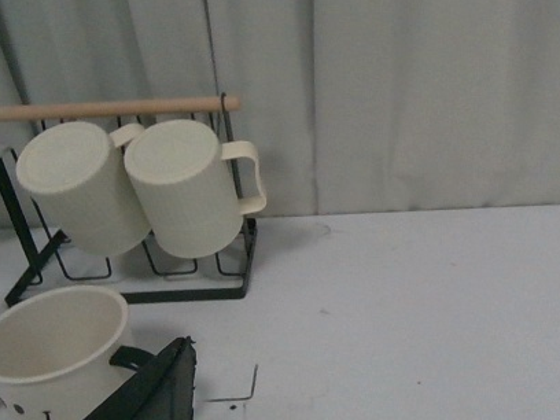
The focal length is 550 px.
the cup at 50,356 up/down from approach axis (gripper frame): Down: 21 centimetres.
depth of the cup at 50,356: 39 centimetres.
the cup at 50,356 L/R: Left.
